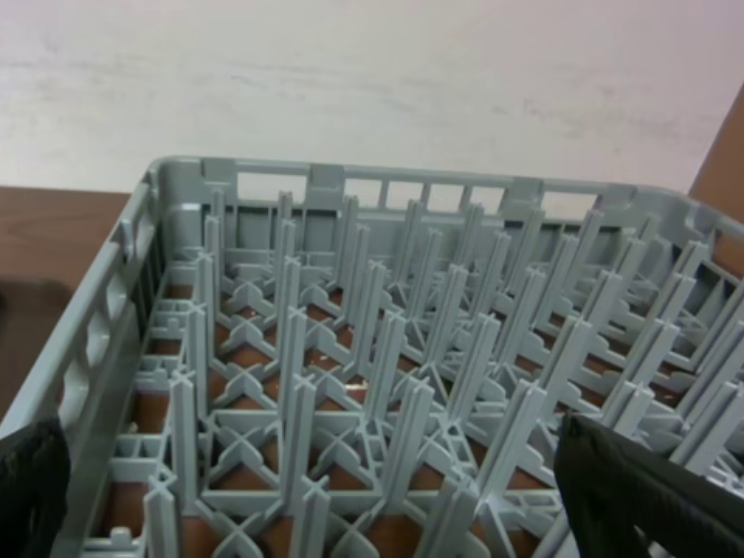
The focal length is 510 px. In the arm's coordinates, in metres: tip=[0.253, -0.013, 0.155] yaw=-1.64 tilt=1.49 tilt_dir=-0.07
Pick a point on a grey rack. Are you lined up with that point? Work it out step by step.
Grey rack: at (324, 304)
Spot straight below the gripper: below the picture
Error right in the picture ~ 0.025 m
Error up in the picture ~ 0.276 m
Picture right, in the arm's axes = (cos(yaw), sin(yaw)) = (cos(-1.64), sin(-1.64)) = (-0.069, -0.998)
Picture up, in the arm's axes = (-sin(yaw), cos(yaw)) = (0.998, -0.069)
Move = error right * picture right + error up * picture up = 0.025 * (-0.069, -0.998) + 0.276 * (0.998, -0.069) = (0.274, -0.044) m
Goal = tip + move = (0.253, -0.013) + (0.274, -0.044) = (0.527, -0.057) m
Distance to move = sqrt(0.274**2 + (-0.044)**2) = 0.278 m
Lined up (within 0.02 m)? 0.278 >= 0.02, so no
